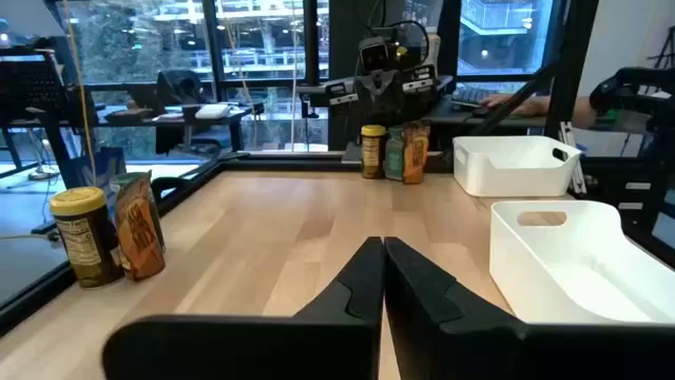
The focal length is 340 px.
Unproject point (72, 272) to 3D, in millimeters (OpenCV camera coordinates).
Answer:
(-320, 95, 403)

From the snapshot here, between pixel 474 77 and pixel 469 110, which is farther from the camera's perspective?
pixel 474 77

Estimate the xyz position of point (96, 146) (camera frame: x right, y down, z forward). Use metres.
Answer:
(-1.844, -0.357, 2.552)

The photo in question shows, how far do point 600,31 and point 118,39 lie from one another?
419.9 centimetres

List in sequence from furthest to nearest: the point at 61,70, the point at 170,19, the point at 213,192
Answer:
the point at 170,19
the point at 61,70
the point at 213,192

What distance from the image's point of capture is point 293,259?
1.454ft

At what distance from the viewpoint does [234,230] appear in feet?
1.70

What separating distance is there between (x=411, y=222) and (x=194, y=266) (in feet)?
1.04

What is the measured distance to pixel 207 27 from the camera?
3.12 m

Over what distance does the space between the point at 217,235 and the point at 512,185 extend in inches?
19.81

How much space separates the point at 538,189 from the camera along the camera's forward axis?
60.8 cm

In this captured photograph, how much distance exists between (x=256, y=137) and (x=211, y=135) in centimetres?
52.3

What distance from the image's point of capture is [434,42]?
1.25 metres

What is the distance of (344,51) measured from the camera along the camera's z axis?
1740 millimetres

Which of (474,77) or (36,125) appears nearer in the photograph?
(36,125)

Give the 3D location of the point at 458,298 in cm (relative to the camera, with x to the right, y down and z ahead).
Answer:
(2.3, 2.0, 6.6)

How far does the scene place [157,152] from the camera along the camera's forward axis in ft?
10.36

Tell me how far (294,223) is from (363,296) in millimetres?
477

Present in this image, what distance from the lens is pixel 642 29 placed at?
275.4 centimetres

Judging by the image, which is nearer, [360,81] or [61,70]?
[360,81]

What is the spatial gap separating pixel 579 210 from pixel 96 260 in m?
0.56

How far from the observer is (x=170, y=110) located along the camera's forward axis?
7.286 feet

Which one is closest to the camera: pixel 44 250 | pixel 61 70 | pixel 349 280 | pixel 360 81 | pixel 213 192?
pixel 349 280
